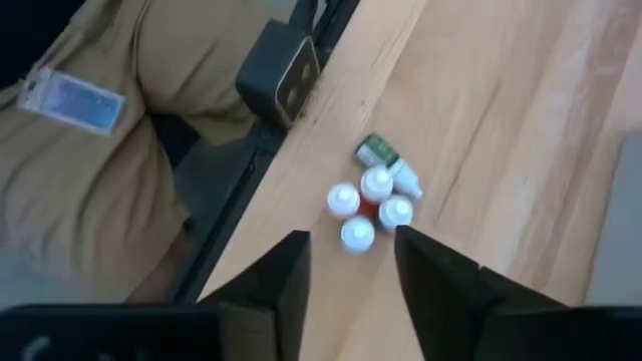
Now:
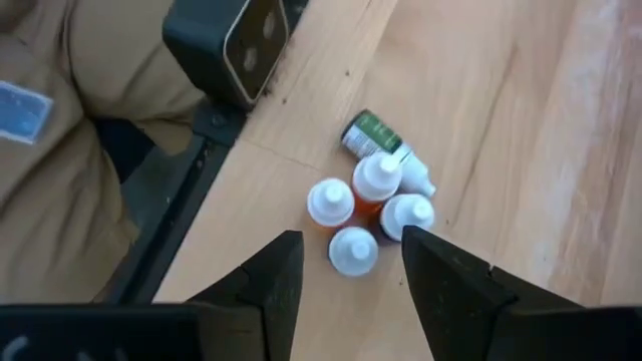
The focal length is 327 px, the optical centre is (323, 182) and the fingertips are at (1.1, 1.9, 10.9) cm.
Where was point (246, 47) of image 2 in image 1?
[290, 88]
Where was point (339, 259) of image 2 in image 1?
[348, 241]
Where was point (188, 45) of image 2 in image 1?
[252, 91]
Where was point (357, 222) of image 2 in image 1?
[362, 214]
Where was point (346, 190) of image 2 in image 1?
[354, 192]
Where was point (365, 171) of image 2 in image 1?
[367, 180]
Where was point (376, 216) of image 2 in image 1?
[376, 211]
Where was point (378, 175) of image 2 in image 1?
[376, 184]
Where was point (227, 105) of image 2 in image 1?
[272, 125]
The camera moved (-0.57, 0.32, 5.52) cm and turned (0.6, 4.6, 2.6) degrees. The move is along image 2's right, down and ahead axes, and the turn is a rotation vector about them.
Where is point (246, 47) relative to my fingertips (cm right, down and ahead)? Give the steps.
Match in image 1: (290, 88)
Lens distortion: small
With the camera's turn undone = (290, 88) rotated by (-0.6, -4.6, -2.6) degrees = (259, 93)
Shift in y = 93 - 47 = 46 px
Pixels from centre = 93 - 182 = -89 px
Depth = (focal length · move down - pixels from centre · move ahead) / shift = (327 · 0.32 - (-89) · 5.52) / 46 = (104.64 - (-491.28)) / 46 = 595.92 / 46 = 13.0 cm
Right of the camera = (x - centre x) · depth / focal length = (246 - 323) · 13.0 / 327 = -3.1 cm
Down from the camera = (y - centre y) · depth / focal length = (47 - 182) · 13.0 / 327 = -5.4 cm
Offset = (right, down, depth) - fingertips = (-3.1, -5.4, 13.0) - (1.1, 1.9, 10.9) = (-4.2, -7.3, 2.1) cm
Between the fingers? no
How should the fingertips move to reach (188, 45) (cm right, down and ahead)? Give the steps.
Match in image 1: (252, 91)
Lens distortion: small
With the camera's turn undone = (252, 91) rotated by (-0.6, -4.6, -2.6) degrees = (220, 97)
Shift in y = 97 - 45 = 52 px
Pixels from centre = 97 - 182 = -85 px
Depth = (focal length · move down - pixels from centre · move ahead) / shift = (327 · 0.32 - (-85) · 5.52) / 52 = (104.64 - (-469.2)) / 52 = 573.84 / 52 = 11.0 cm
Right of the camera = (x - centre x) · depth / focal length = (188 - 323) · 11.0 / 327 = -4.5 cm
Down from the camera = (y - centre y) · depth / focal length = (45 - 182) · 11.0 / 327 = -4.6 cm
Offset = (right, down, depth) - fingertips = (-4.5, -4.6, 11.0) - (1.1, 1.9, 10.9) = (-5.6, -6.5, 0.1) cm
Between the fingers? no
